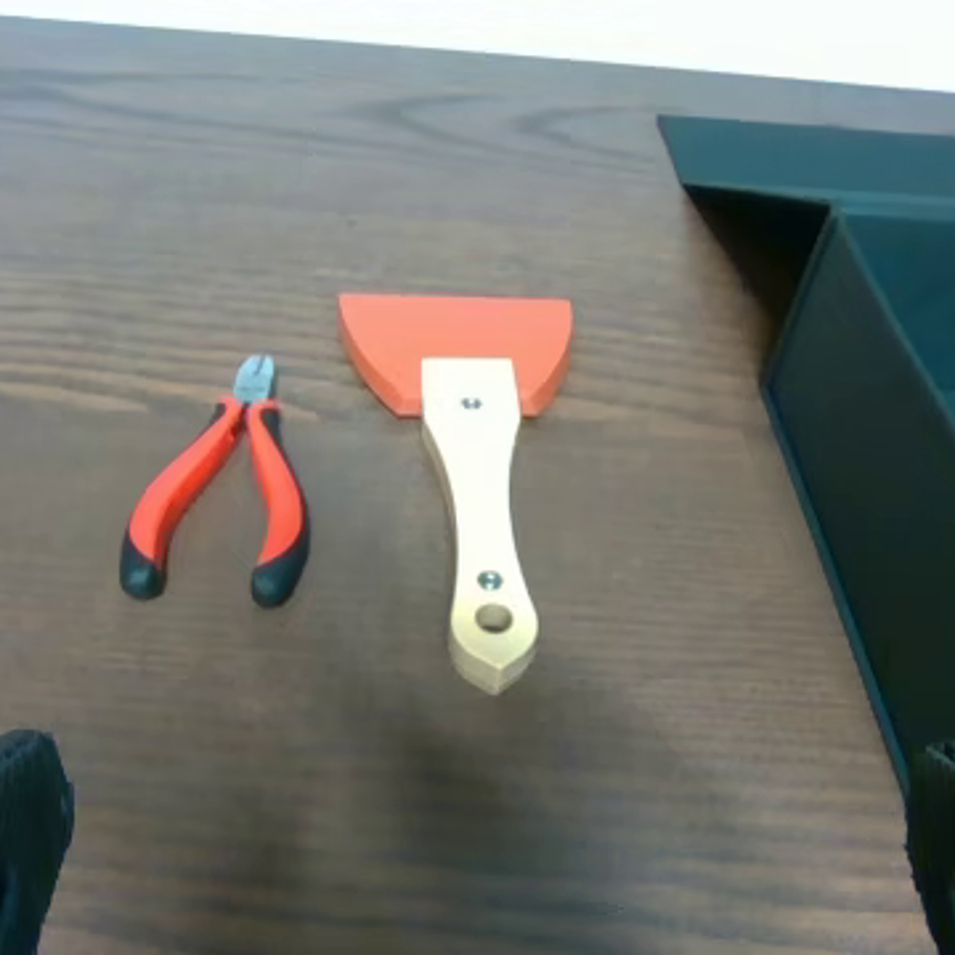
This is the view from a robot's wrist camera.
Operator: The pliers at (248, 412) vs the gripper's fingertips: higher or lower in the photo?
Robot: higher
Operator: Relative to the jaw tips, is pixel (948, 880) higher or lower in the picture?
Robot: lower
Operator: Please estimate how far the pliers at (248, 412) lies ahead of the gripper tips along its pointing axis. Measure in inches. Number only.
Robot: 8.2
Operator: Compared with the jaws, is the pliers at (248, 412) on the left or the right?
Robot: left
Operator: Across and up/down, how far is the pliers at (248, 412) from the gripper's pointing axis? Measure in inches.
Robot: 3.3 left; 1.5 down
